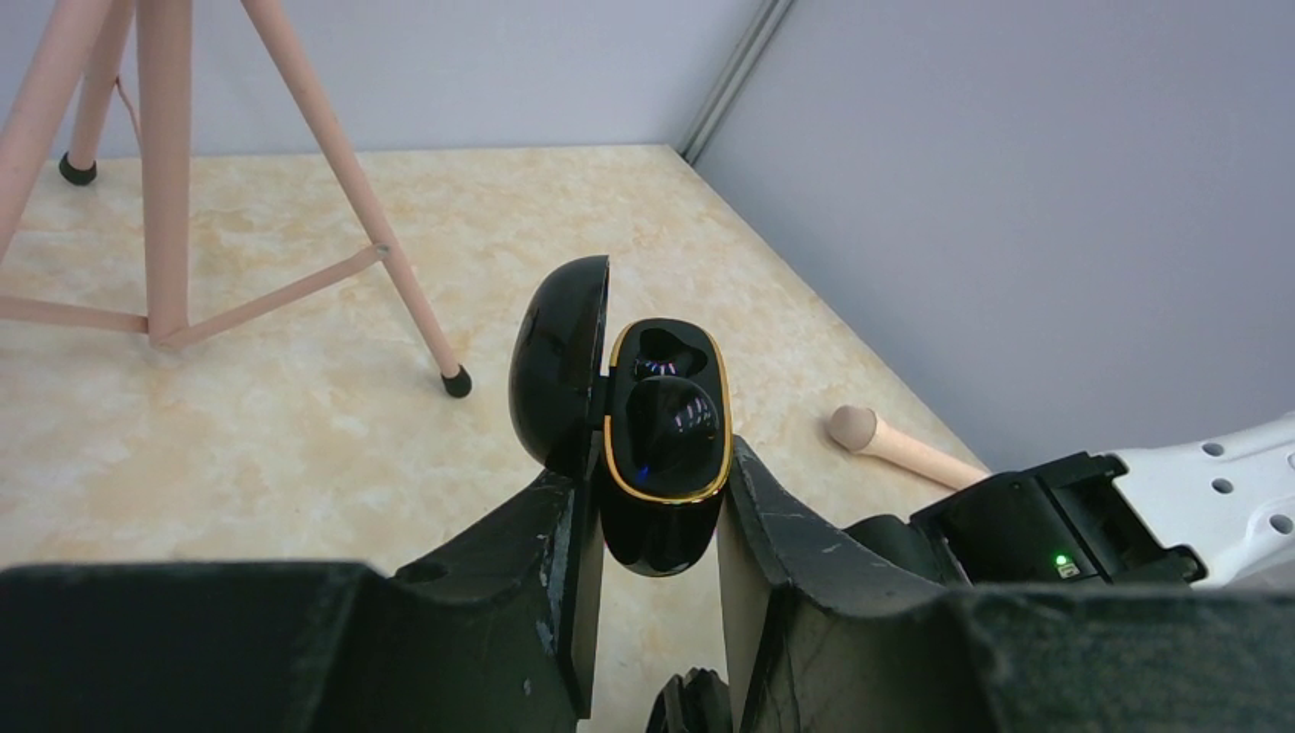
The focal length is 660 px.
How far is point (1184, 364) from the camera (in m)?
0.728
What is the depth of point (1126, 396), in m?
0.771
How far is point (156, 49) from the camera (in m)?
0.272
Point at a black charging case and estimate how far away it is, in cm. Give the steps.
Position in the image: (626, 428)
Endpoints: (536, 292), (716, 513)
Size in pixels = √((716 - 536)² + (513 - 292)²) = 285 px
Real size ≈ 5.1 cm
Depth = focal length × real size / size in pixels = 660 × 5.1 / 285 = 11.8 cm
